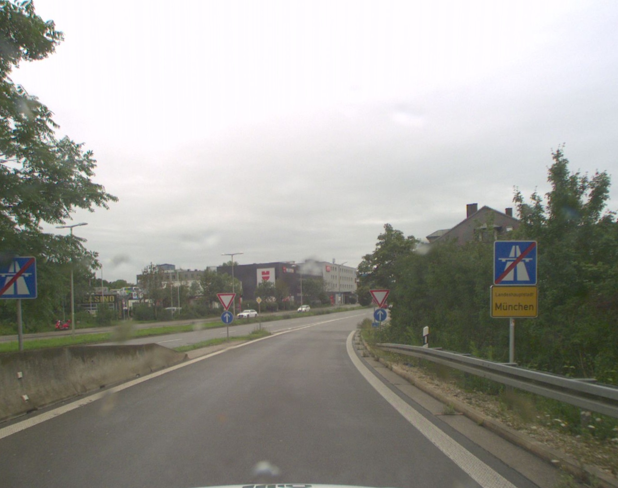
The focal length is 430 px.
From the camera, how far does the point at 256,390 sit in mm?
8832

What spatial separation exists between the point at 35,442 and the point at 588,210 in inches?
475

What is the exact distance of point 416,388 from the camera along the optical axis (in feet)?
30.7

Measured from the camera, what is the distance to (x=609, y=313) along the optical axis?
28.3 feet

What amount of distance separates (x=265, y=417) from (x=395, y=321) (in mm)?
17932

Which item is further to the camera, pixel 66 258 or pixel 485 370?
pixel 66 258

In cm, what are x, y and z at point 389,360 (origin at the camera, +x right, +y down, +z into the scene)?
(268, 392, 1466)

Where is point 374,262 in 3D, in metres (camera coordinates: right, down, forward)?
(3.69, 1.16, 26.06)

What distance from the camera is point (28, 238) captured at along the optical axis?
8.75 metres

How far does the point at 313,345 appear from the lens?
74.6 ft

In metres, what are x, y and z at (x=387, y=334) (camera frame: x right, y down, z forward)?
(3.39, 4.02, 19.35)

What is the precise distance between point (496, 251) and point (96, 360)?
865 centimetres

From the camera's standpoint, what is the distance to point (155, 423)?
5.81 m

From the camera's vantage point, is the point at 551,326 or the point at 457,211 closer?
the point at 457,211

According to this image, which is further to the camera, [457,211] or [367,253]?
[367,253]

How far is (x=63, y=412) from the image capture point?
6.46 metres

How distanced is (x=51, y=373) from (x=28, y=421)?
5.68 ft

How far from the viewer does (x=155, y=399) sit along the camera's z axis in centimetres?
758

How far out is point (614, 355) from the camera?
8640mm

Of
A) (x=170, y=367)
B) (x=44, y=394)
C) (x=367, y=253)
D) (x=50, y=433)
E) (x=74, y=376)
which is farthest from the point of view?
(x=367, y=253)

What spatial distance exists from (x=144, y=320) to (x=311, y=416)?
59317 millimetres

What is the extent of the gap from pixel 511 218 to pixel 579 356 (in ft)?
123

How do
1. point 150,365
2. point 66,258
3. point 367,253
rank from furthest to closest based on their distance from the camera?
point 367,253
point 150,365
point 66,258
